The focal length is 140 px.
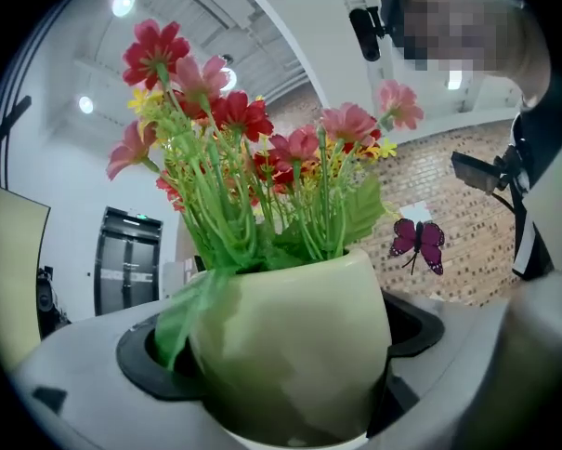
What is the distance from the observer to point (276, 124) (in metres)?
2.778

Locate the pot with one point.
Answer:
(291,351)

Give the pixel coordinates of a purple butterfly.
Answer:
(416, 243)

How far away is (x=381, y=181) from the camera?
1.374m

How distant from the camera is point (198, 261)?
2463 mm

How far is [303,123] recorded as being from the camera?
91.10 inches
